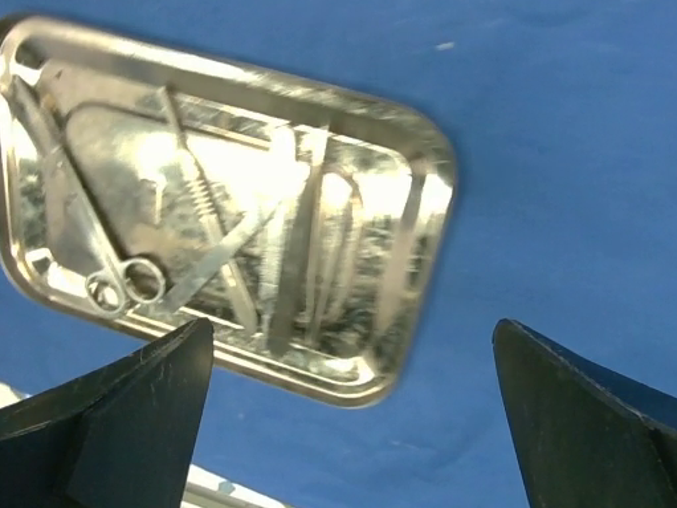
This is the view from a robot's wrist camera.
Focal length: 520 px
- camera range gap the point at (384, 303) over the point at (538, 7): 6.1 cm
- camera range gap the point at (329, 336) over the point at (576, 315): 4.3 cm
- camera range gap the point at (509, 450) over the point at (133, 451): 17.6 cm
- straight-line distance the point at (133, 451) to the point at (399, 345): 18.3 cm
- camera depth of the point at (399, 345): 26.6 cm
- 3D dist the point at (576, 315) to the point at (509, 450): 8.7 cm
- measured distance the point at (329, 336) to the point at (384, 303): 3.9 cm
